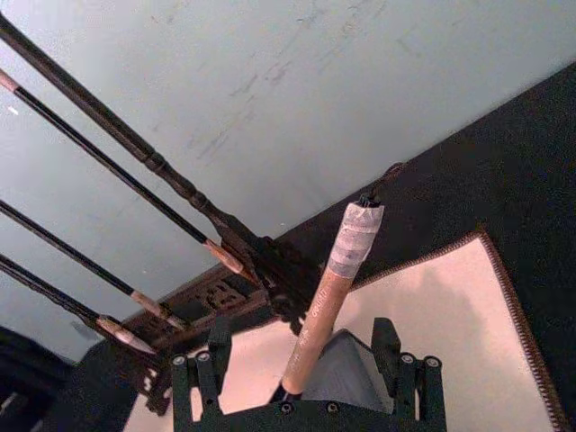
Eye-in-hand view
Query: How far apart are the brush at pixel column 335, row 270 and the spot at pixel column 24, row 310 in real space, point to point?
Result: roughly 35.7 inches
Query: The brush at pixel column 335, row 270 and the spot at pixel column 446, row 335: which of them is farther from the lens?
Result: The spot at pixel column 446, row 335 lies farther out.
Query: Estimate the distance between the camera and the spot at pixel column 342, row 113.
Result: Maybe 15.0 inches.
Query: Is the spot at pixel column 163, row 356 less than 8 inches from the camera? (yes/no)
Result: no
Query: Range to the spot at pixel column 24, row 310?
Result: It's 31.2 inches away.
Query: depth from camera for the spot at pixel column 102, row 296
Result: About 28.0 inches.
Query: Find out if the spot at pixel column 232, row 112 is farther than 8 inches from the camera
(yes/no)
Result: yes
Query: At what distance from the camera does the spot at pixel column 103, row 121 appear?
Result: 8.9 inches or so.
